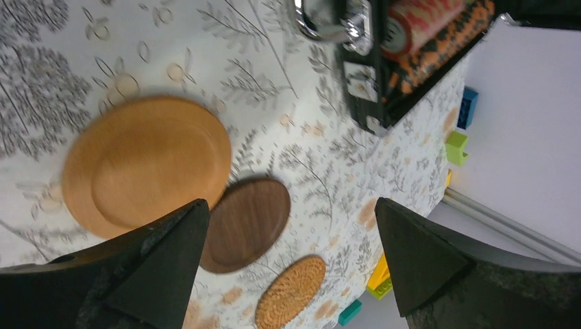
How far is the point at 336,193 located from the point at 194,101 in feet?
0.650

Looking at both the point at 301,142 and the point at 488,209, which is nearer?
the point at 301,142

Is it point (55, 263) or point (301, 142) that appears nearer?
point (55, 263)

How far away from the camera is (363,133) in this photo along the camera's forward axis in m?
0.304

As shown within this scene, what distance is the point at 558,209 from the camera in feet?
1.595

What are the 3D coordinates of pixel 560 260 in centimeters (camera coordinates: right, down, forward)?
(48.1, 16.7, 52.8)

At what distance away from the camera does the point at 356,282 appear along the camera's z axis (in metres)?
0.513

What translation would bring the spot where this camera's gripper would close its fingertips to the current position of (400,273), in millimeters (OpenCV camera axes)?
(43, 24, -33)

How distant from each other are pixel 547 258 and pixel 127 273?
27.76 inches

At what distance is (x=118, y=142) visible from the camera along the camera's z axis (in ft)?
0.471

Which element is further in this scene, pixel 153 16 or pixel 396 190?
pixel 396 190

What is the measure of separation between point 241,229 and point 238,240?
11 millimetres

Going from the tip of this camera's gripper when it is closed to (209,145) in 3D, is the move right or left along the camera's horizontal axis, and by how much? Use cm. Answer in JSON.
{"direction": "left", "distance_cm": 5.0}

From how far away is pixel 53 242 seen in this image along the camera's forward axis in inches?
5.87

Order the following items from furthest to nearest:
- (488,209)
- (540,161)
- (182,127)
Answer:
(488,209)
(540,161)
(182,127)

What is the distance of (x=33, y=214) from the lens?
13.7 cm

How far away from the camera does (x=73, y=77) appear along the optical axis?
0.407 ft

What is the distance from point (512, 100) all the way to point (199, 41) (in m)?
0.459

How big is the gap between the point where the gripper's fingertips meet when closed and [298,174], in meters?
0.112

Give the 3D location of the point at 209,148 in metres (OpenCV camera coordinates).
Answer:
(-0.051, -0.012, 0.180)

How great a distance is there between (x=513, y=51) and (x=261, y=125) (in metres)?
0.376

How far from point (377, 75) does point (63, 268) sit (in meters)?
0.196

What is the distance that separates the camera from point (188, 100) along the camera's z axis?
0.162m

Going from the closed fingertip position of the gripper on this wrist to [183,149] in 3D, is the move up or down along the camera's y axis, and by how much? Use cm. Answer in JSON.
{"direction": "up", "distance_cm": 2.9}

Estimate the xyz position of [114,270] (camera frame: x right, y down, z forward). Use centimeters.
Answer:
(-4.4, 2.5, 7.3)

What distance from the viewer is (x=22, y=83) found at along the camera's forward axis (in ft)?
0.376

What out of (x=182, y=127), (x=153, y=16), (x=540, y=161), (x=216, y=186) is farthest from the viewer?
(x=540, y=161)
